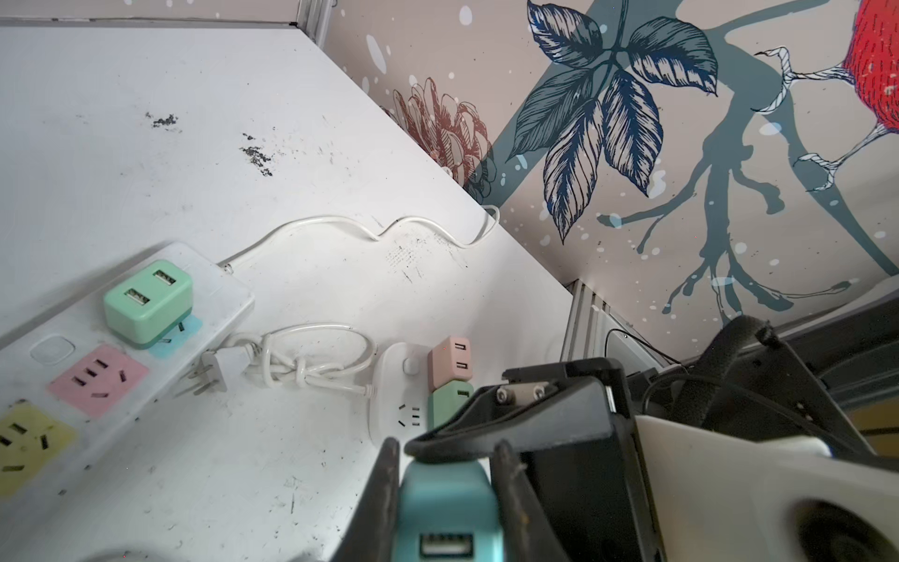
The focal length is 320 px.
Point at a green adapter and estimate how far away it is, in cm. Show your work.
Pixel: (148, 303)
Edges: (131, 277), (169, 330)
Size in pixels = √((169 - 131)² + (330 - 277)²) = 65 px
True size ≈ 4.1 cm
Distance from the camera = focal length · true size / size in pixels = 320 · 4.1 / 65 = 20.2 cm
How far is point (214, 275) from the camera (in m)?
0.267
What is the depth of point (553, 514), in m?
0.137
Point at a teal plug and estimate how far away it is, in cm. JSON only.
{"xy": [447, 518], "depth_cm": 6.6}
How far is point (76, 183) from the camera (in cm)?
27.4
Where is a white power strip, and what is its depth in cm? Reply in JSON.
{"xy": [164, 358], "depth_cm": 22.2}
